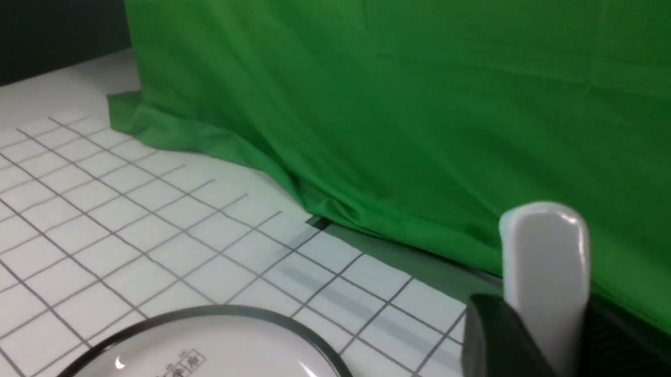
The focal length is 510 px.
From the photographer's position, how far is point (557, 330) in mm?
107

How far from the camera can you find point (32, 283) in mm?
400

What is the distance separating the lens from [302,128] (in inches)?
19.28

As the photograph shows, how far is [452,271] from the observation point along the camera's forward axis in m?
0.402

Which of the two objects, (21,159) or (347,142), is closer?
(347,142)

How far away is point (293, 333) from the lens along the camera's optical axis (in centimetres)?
32.9

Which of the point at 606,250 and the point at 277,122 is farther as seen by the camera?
the point at 277,122

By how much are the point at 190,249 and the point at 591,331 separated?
1.213ft

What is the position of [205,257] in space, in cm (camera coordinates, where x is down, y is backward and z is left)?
(5.7, -42.2, 10.6)

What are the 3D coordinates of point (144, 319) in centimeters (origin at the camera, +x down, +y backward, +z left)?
(9.3, -36.8, 13.5)

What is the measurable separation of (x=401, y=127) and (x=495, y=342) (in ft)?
1.114

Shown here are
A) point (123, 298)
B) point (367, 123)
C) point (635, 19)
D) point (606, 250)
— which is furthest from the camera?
point (367, 123)

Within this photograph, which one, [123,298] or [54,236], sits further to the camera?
[54,236]

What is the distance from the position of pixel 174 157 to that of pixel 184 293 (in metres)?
0.211

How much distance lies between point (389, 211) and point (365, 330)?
4.85 inches

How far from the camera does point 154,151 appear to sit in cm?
56.9

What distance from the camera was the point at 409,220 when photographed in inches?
17.07

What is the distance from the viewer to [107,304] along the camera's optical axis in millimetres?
380

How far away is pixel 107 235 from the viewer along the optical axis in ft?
1.471

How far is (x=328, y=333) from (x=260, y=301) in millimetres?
60

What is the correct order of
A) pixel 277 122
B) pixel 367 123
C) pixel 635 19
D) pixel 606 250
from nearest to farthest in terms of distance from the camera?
pixel 635 19
pixel 606 250
pixel 367 123
pixel 277 122

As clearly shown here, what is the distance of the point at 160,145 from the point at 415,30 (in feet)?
1.051

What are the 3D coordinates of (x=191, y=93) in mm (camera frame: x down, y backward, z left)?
(-105, -577, 159)
